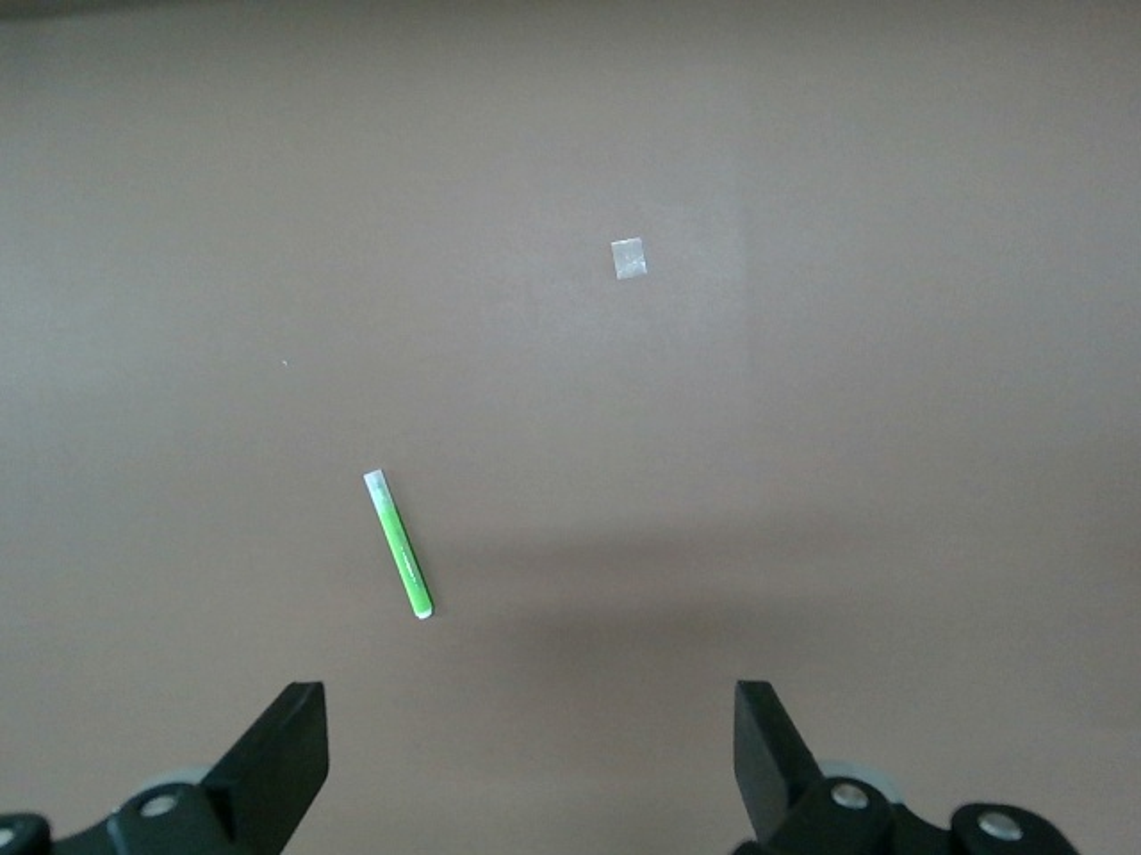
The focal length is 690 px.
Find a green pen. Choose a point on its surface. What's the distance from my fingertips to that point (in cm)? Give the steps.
Where the fingertips would meet: at (532, 696), depth ≈ 16.4 cm
Green pen: at (378, 488), depth ≈ 57.8 cm
Forward = object depth - fingertip depth = 57.8 - 16.4 = 41.4 cm
Right of the fingertips ≈ -15.5 cm
Down from the fingertips ≈ -1.7 cm
Straight-line distance = √(forward² + right² + down²) = √(41.4² + (-15.5)² + (-1.7)²) = 44.2 cm
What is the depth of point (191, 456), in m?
0.594
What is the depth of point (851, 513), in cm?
55.0
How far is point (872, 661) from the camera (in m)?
0.558
